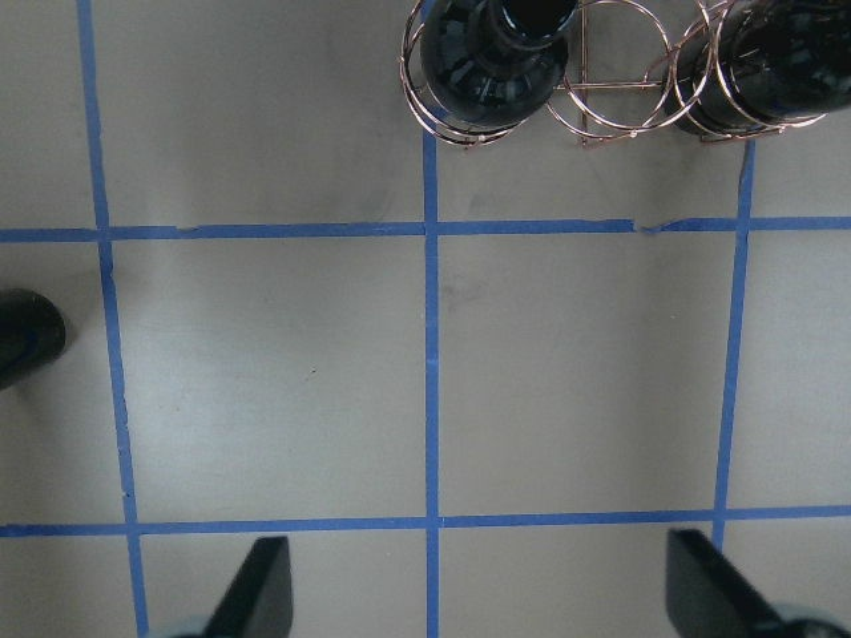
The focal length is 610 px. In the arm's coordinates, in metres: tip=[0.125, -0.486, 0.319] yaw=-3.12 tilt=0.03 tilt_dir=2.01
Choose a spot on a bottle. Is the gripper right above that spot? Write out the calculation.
Bottle: at (495, 53)
Where the gripper would land: (439, 343)
Gap right in the image: about 0.020 m
Gap up in the image: about 0.156 m
Image right, in the arm's axes = (cos(yaw), sin(yaw)) = (cos(-3.12), sin(-3.12)) = (-1.000, -0.022)
Image up, in the arm's axes = (-sin(yaw), cos(yaw)) = (0.022, -1.000)
Move = gap right * image right + gap up * image up = 0.020 * (-1.000, -0.022) + 0.156 * (0.022, -1.000) = (-0.017, -0.156) m
Target = tip + move = (0.125, -0.486) + (-0.017, -0.156) = (0.108, -0.642) m
Distance to move = sqrt((-0.017)^2 + (-0.156)^2) = 0.157 m
Lined up (within 0.02 m)? 0.157 >= 0.02, so no
